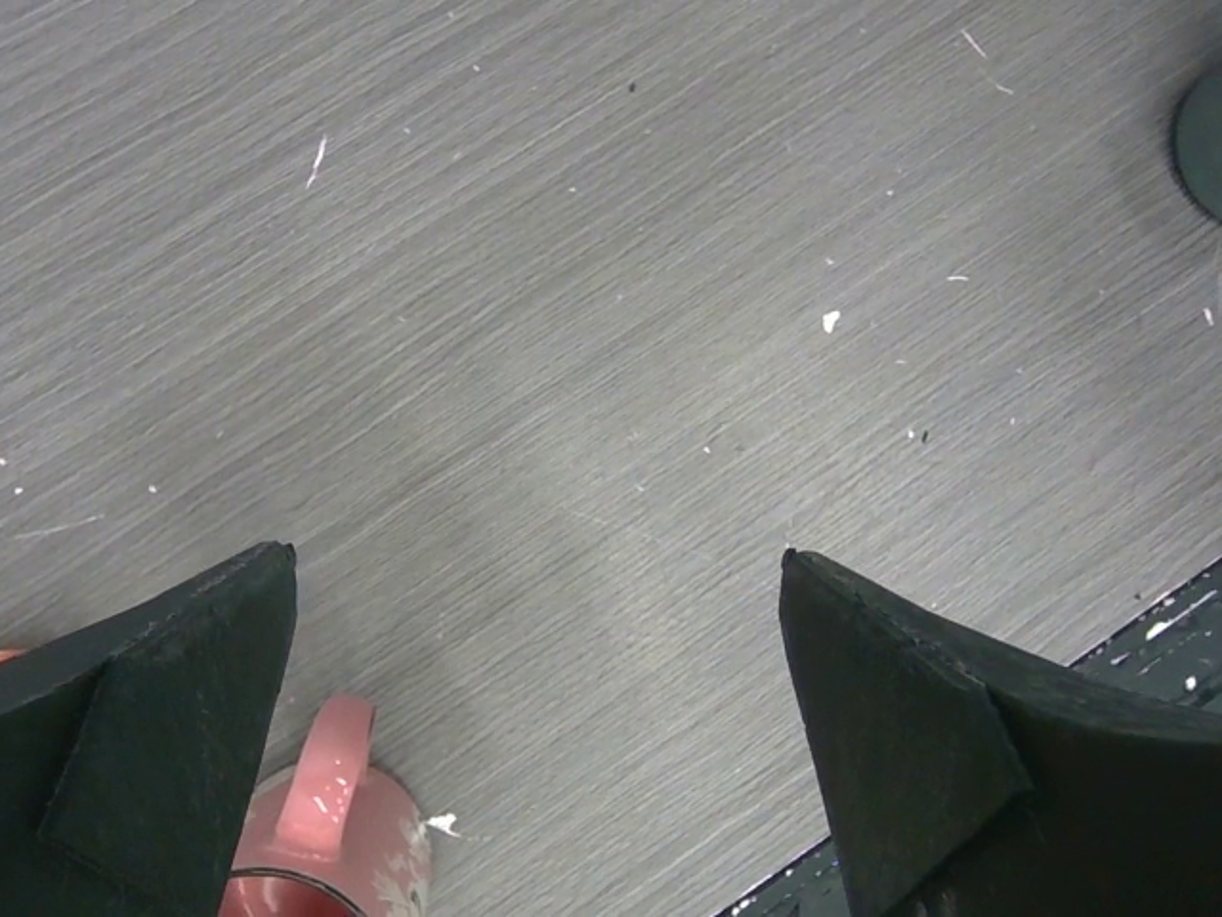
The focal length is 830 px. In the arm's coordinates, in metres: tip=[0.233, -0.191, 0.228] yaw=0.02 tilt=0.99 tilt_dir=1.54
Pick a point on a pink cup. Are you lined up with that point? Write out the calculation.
Pink cup: at (333, 854)
Going straight down, the gripper lands at: (509, 560)
Gap right in the picture ~ -0.054 m
Gap up in the picture ~ -0.086 m
Picture right, in the arm's axes = (cos(yaw), sin(yaw)) = (cos(0.02), sin(0.02)) = (1.000, 0.020)
Picture up, in the arm's axes = (-sin(yaw), cos(yaw)) = (-0.020, 1.000)
Move = gap right * picture right + gap up * picture up = -0.054 * (1.000, 0.020) + (-0.086) * (-0.020, 1.000) = (-0.052, -0.087) m
New position = tip + move = (0.233, -0.191) + (-0.052, -0.087) = (0.181, -0.278) m
Distance to move = sqrt((-0.052)**2 + (-0.087)**2) = 0.101 m
Lined up (within 0.02 m)? 0.101 >= 0.02, so no
